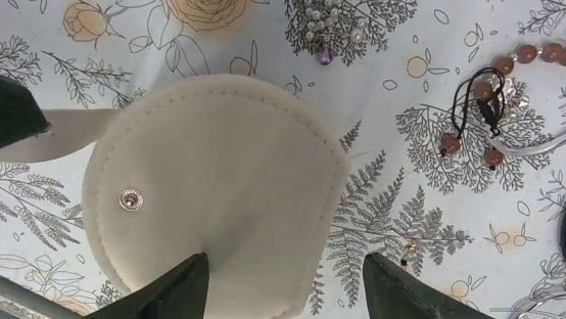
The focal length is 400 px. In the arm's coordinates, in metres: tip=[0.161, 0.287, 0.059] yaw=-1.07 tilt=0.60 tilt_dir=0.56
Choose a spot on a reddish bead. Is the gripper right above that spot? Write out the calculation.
Reddish bead: at (552, 52)
Where the gripper would land: (287, 257)
Offset right in the image ≈ 0.113 m
Offset up in the image ≈ 0.079 m
Image right, in the arm's axes = (cos(yaw), sin(yaw)) = (cos(-1.07), sin(-1.07)) = (0.480, -0.877)
Image up, in the arm's axes = (-sin(yaw), cos(yaw)) = (0.877, 0.480)
Move = offset right * image right + offset up * image up = 0.113 * (0.480, -0.877) + 0.079 * (0.877, 0.480) = (0.124, -0.061) m
Goal = tip + move = (0.161, 0.287) + (0.124, -0.061) = (0.285, 0.226) m
Distance to move = sqrt(0.124^2 + (-0.061)^2) = 0.138 m
Lined up (within 0.02 m)? 0.138 >= 0.02, so no
